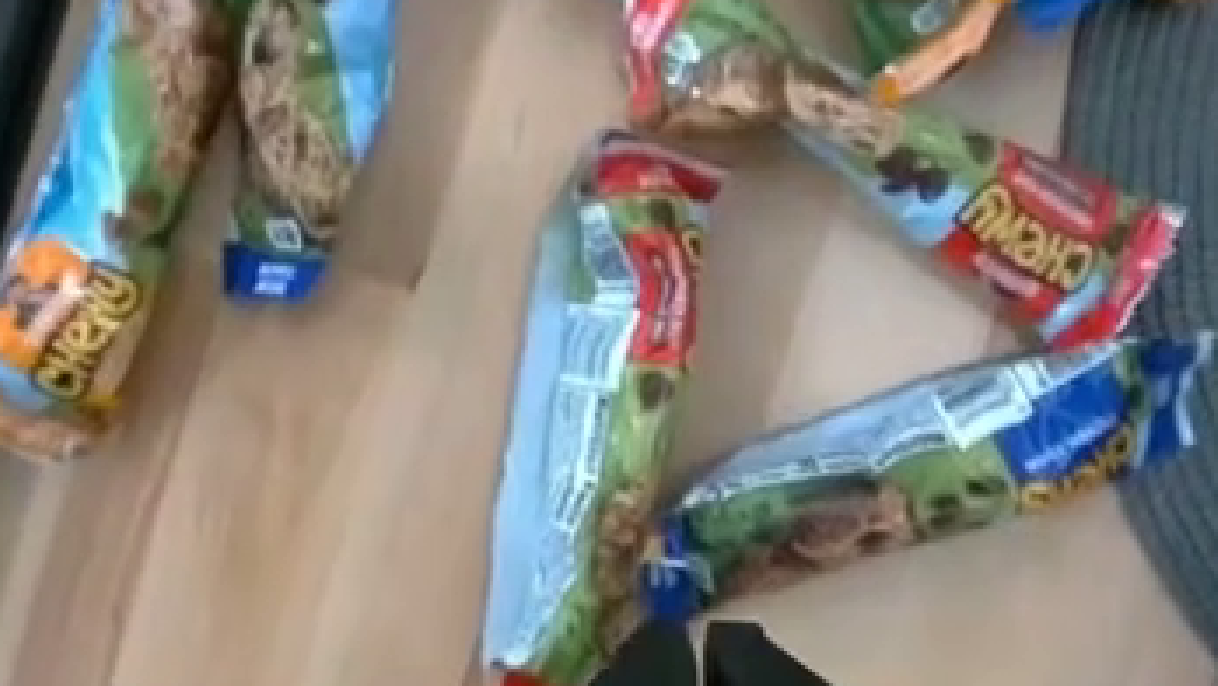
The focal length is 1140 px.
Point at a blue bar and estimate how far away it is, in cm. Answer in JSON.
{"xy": [936, 467], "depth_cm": 25.0}
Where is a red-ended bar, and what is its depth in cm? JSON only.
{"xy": [603, 407], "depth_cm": 24.7}
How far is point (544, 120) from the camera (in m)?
0.263
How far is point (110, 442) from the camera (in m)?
0.270
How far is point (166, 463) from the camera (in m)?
0.270
